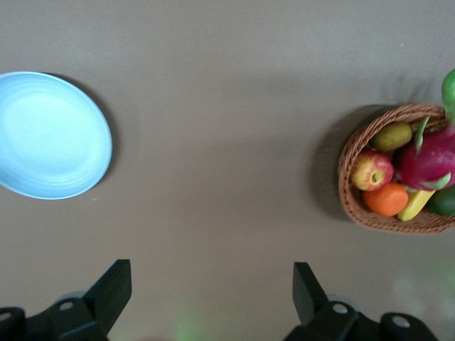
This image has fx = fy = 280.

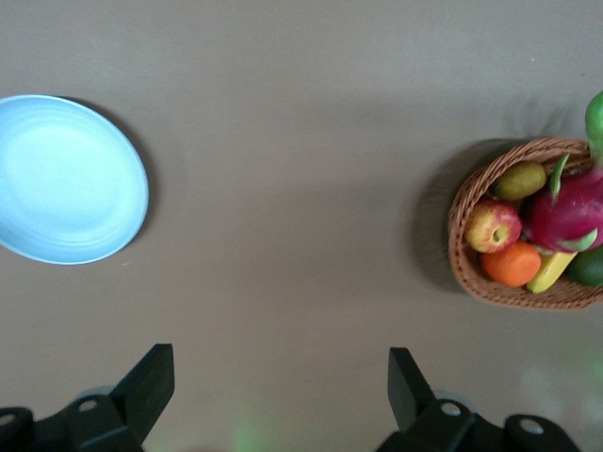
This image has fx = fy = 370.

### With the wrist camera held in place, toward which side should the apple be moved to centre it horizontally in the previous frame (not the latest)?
left

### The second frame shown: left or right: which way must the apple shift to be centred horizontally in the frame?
left

